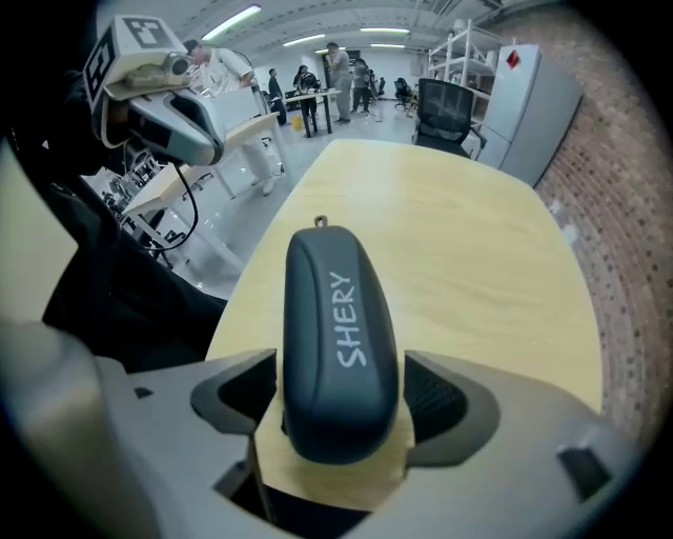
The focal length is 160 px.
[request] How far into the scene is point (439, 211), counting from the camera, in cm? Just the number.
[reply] 18.0
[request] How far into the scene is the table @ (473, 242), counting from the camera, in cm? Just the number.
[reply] 15.3
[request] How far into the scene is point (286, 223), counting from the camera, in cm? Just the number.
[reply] 18.7
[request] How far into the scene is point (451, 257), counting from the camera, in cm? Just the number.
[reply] 14.5
